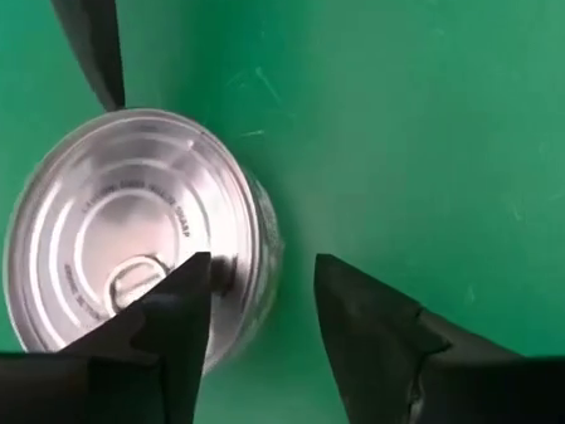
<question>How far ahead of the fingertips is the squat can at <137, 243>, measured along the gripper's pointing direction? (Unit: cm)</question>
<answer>1.0cm</answer>
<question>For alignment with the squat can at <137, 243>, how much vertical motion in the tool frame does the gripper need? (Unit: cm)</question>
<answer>Up 0.4cm</answer>
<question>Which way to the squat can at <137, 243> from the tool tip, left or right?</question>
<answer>Left</answer>
